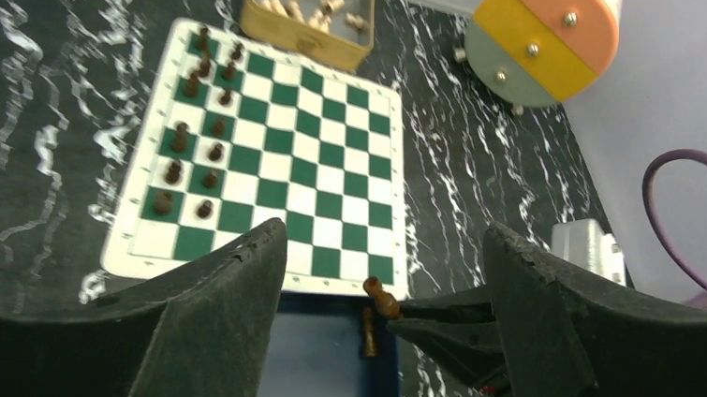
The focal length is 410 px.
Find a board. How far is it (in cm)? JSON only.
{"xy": [307, 168], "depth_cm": 52.4}
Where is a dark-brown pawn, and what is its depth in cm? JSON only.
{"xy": [216, 153], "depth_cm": 45.8}
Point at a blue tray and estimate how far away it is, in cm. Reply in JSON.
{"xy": [318, 369], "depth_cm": 43.3}
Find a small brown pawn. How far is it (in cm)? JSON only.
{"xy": [205, 209], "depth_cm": 43.8}
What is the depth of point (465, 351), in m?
0.287
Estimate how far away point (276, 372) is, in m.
0.412
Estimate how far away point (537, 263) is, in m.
0.100
